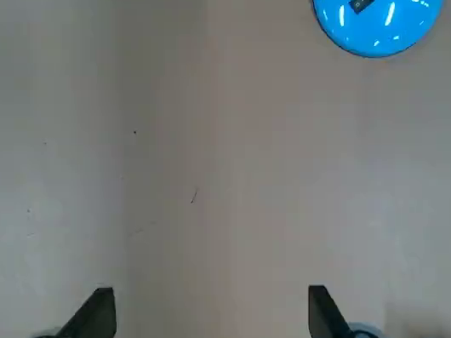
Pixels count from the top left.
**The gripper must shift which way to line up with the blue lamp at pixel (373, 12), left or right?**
right

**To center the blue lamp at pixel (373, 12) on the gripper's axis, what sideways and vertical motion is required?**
right: 15.3 cm, then up: 19.8 cm

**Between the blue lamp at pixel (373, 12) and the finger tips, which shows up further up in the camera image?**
the blue lamp at pixel (373, 12)

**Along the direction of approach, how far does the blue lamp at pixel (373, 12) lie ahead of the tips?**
approximately 20.4 cm

